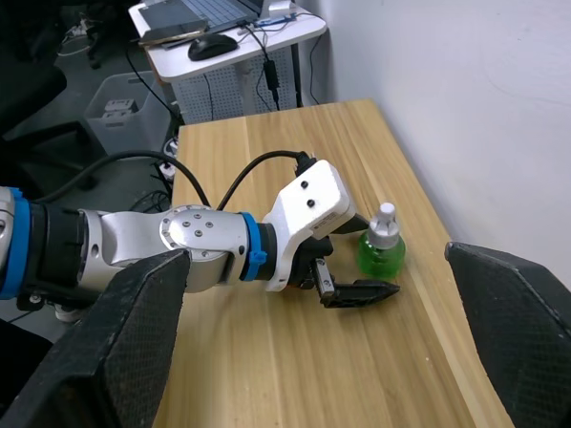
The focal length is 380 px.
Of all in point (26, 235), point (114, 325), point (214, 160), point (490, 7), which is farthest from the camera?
point (214, 160)

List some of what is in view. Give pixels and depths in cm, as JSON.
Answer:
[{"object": "bottle", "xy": [382, 248], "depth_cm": 31.8}]

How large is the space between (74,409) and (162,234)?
0.713ft

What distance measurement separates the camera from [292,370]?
0.295 meters

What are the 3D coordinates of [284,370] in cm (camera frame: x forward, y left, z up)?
(29.6, 0.1, -12.5)

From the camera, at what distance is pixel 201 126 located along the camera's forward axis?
54.7 cm

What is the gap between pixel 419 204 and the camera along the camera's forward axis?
0.409 metres

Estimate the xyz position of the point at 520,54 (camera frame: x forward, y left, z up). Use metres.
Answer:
(0.278, -0.177, 0.120)

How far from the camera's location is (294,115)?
1.836ft

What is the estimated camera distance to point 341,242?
0.377m

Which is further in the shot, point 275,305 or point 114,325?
point 275,305

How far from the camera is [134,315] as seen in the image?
6.9cm

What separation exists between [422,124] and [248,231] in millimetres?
304

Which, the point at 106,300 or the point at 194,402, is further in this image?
the point at 194,402

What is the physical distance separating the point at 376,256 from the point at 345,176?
0.148 meters

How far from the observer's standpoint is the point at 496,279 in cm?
8.1

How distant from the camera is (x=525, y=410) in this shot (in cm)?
7.0
